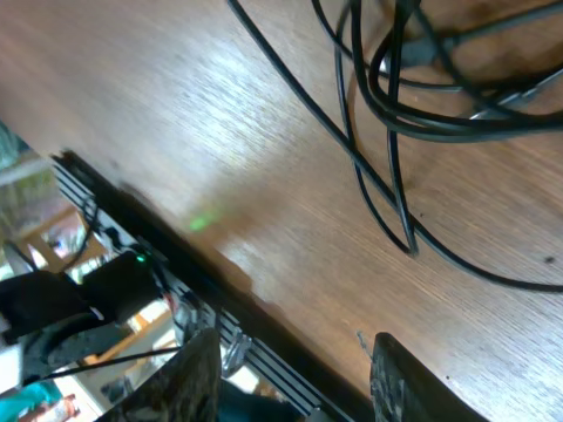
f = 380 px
From the camera's point of view, is the surface at (467, 386) or the surface at (43, 182) farther away?
Options: the surface at (467, 386) | the surface at (43, 182)
Answer: the surface at (43, 182)
From the camera, how far is the surface at (257, 38)?
Options: 8.8 in | 5.4 in
Answer: 8.8 in
How far is the surface at (291, 369) to the surface at (426, 203)?
Options: 2.4 in | 1.2 in | 8.7 in | 4.5 in
Answer: 8.7 in
How far from the surface at (229, 54) is the surface at (250, 81)? Use inches.
Answer: 0.9 in
Distance between the surface at (43, 182) and the surface at (467, 386) please
Options: 524.4 in | 109.4 in | 239.6 in | 50.0 in
Answer: 109.4 in
Would you say the surface at (291, 369) or the surface at (229, 54) is farther from the camera?
Options: the surface at (229, 54) | the surface at (291, 369)
Answer: the surface at (291, 369)
Does the surface at (250, 81) appear deeper in the image than the surface at (426, 203)?
Options: No | Yes
Answer: Yes
